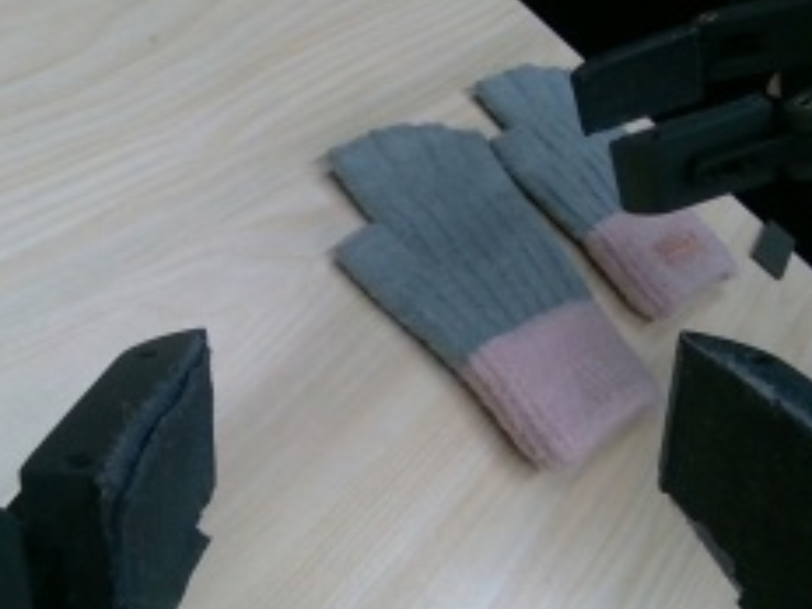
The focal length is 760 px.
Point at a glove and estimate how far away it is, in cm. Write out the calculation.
Location: (453, 257)
Endpoints: (366, 138), (592, 449)
Apparent size = √((592 - 366)² + (449 - 138)²) = 384 px
True size ≈ 15.4 cm
Depth = focal length · true size / apparent size = 760 · 15.4 / 384 = 30.5 cm
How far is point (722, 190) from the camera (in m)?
0.202
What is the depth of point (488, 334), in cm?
28.1
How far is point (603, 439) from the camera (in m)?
0.271
